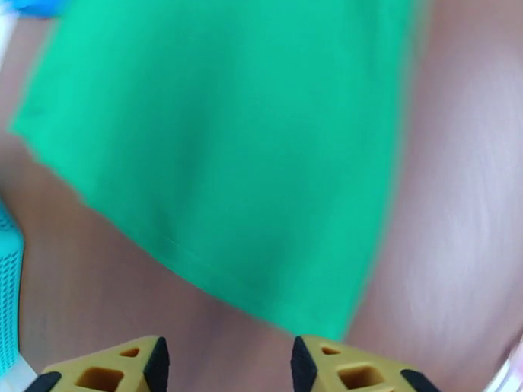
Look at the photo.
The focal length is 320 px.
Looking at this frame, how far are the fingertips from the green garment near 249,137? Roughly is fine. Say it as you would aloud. One hundred thirty-nine millimetres
